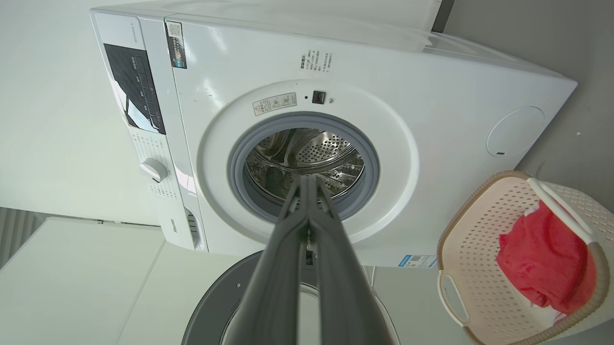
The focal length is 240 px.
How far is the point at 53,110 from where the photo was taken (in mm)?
1190

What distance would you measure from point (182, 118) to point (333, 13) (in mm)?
666

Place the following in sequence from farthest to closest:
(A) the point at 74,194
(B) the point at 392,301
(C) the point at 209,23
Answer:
(A) the point at 74,194
(B) the point at 392,301
(C) the point at 209,23

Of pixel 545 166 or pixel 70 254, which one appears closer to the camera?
pixel 545 166

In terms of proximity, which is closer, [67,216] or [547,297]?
[547,297]

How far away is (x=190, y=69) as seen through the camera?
38.1cm

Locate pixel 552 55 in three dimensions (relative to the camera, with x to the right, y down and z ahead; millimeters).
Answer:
(523, -241, 470)

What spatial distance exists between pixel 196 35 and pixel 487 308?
2.420ft

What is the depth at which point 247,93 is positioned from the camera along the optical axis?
40.3 cm

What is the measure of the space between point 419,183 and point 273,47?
41.1 cm

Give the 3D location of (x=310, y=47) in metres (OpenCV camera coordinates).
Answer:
(0.009, -0.186, 0.358)

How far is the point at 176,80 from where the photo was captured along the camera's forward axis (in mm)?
394

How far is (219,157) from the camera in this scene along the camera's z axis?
1.663 feet

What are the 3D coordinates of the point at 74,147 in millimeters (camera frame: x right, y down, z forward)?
(-1343, -129, 1343)

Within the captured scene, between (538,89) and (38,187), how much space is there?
8.352 ft

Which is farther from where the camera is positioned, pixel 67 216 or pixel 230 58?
pixel 67 216

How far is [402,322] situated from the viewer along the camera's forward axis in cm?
96.1

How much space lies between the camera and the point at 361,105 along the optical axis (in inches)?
17.15

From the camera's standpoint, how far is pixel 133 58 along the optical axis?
0.379 metres

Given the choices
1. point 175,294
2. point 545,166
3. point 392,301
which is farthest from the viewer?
point 175,294

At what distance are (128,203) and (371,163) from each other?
177.6 cm

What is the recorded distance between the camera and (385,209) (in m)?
0.605

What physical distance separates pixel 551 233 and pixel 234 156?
0.599 meters
